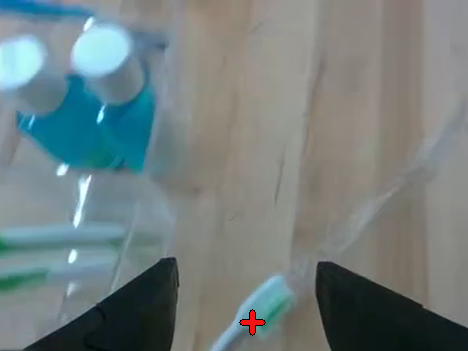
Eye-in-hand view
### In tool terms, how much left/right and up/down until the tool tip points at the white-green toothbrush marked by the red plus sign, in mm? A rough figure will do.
Needs 10 mm right and 69 mm down to point at the white-green toothbrush marked by the red plus sign.

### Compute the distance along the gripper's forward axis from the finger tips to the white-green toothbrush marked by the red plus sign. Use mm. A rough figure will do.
70 mm or so.

